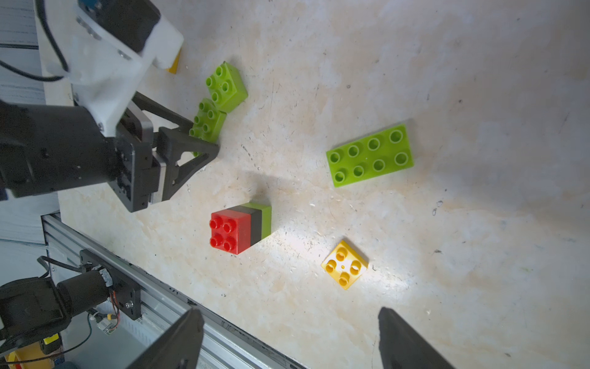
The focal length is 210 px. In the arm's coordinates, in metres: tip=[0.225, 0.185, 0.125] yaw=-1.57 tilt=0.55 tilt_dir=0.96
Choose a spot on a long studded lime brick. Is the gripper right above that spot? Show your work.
Long studded lime brick: at (378, 155)
Where the gripper would land: (346, 235)
Error right in the picture ≈ 0.024 m
Error up in the picture ≈ 0.070 m
Picture right, in the arm's axes = (cos(yaw), sin(yaw)) = (cos(-1.57), sin(-1.57)) = (0.001, -1.000)
Picture up, in the arm's axes = (-sin(yaw), cos(yaw)) = (1.000, 0.001)
Move = error right * picture right + error up * picture up = 0.024 * (0.001, -1.000) + 0.070 * (1.000, 0.001) = (0.070, -0.024) m
Target = tip + move = (0.225, 0.185) + (0.070, -0.024) = (0.295, 0.161) m
Distance to move = sqrt(0.070^2 + (-0.024)^2) = 0.074 m
Lined up (within 0.02 m)? 0.074 >= 0.02, so no
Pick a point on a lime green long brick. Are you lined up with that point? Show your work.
Lime green long brick: at (267, 210)
Where the gripper would land: (346, 235)
Error right in the picture ≈ -0.083 m
Error up in the picture ≈ 0.015 m
Picture right, in the arm's axes = (cos(yaw), sin(yaw)) = (cos(-1.57), sin(-1.57)) = (0.001, -1.000)
Picture up, in the arm's axes = (-sin(yaw), cos(yaw)) = (1.000, 0.001)
Move = error right * picture right + error up * picture up = -0.083 * (0.001, -1.000) + 0.015 * (1.000, 0.001) = (0.015, 0.083) m
Target = tip + move = (0.225, 0.185) + (0.015, 0.083) = (0.240, 0.268) m
Distance to move = sqrt(0.015^2 + 0.083^2) = 0.084 m
Lined up (within 0.02 m)? 0.084 >= 0.02, so no
